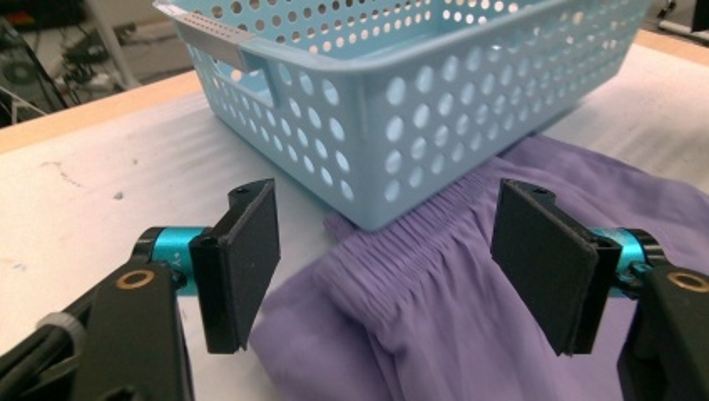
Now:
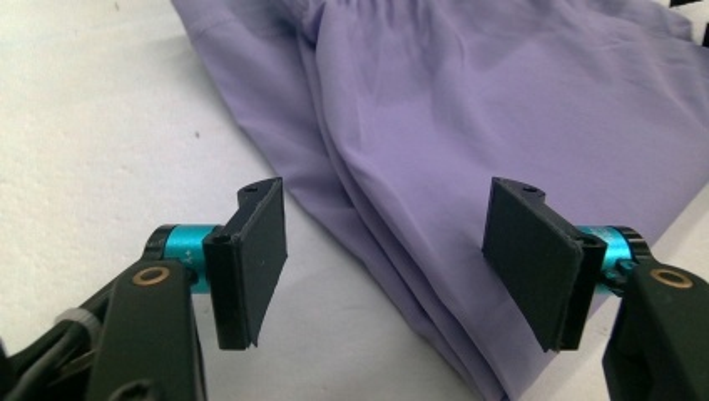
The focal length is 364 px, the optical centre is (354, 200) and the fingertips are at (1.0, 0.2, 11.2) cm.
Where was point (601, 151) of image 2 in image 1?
out of view
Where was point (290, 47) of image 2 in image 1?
[358, 345]
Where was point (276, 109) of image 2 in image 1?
out of view
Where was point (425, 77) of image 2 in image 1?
[506, 361]
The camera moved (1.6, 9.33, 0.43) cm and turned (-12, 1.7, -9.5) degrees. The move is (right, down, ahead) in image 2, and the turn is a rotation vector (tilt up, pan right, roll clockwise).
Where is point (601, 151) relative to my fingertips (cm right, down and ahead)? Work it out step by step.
Same point in image 1: out of view, so can't triangulate
Depth: about 14.1 cm
Right of the camera = (x - centre x) * depth / focal length = (601 - 354) * 14.1 / 364 = 9.6 cm
Down from the camera = (y - centre y) * depth / focal length = (151 - 200) * 14.1 / 364 = -1.9 cm
From the fingertips = (right, down, depth) - fingertips = (9.6, -1.9, 14.1) - (1.0, 0.2, 11.2) = (8.6, -2.1, 2.9) cm
Would closing now pinch that exact spot? no
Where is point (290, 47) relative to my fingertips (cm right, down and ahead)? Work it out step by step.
Same point in image 1: (358, 345)
Lens distortion: small
Corrected for the turn = (358, 345) rotated by (12, -1.7, 9.5) degrees = (331, 261)
Parallax in y = 261 - 47 = 214 px
Pixels from centre = 261 - 200 = 61 px
Depth = (focal length * move down - pixels from centre * move ahead) / parallax = (364 * 9.33 - 61 * 0.43) / 214 = (3396.12 - 26.23) / 214 = 3369.89 / 214 = 15.7 cm
Right of the camera = (x - centre x) * depth / focal length = (290 - 354) * 15.7 / 364 = -2.8 cm
Down from the camera = (y - centre y) * depth / focal length = (47 - 200) * 15.7 / 364 = -6.6 cm
From the fingertips = (right, down, depth) - fingertips = (-2.8, -6.6, 15.7) - (1.0, 0.2, 11.2) = (-3.8, -6.8, 4.5) cm
Would closing now pinch that exact spot? no
